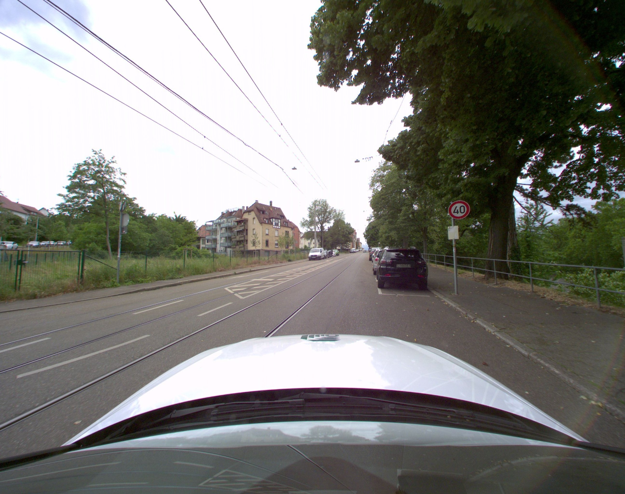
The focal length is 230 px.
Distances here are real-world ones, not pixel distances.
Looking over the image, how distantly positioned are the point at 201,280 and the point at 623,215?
3071 inches

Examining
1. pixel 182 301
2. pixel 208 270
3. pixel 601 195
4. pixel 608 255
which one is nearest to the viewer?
pixel 182 301

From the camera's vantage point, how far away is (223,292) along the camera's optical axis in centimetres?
871

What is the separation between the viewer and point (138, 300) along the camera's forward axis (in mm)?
7621

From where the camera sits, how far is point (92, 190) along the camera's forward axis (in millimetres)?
35374

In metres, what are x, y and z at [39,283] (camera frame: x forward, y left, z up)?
(8.61, 10.20, -1.36)

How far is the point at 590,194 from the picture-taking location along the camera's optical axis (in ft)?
36.4

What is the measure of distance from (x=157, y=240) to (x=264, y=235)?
24268 millimetres

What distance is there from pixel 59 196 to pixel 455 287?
48.5 m

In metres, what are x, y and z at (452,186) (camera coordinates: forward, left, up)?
(10.35, -6.03, 2.58)

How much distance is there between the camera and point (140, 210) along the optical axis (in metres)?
54.2

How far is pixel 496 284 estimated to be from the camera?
8707mm

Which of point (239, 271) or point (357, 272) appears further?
point (239, 271)

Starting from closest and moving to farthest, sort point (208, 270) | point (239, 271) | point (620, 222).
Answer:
point (208, 270) → point (239, 271) → point (620, 222)

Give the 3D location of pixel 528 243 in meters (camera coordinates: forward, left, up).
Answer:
(24.98, -22.56, 0.28)

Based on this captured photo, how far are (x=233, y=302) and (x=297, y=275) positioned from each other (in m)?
6.83

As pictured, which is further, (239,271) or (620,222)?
(620,222)

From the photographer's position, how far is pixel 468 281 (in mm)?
9784

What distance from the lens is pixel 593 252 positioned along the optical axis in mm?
57244

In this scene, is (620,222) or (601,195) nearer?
(601,195)

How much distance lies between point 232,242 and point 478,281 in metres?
72.3

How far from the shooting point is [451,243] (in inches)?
1551

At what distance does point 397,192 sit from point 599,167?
40.8 feet
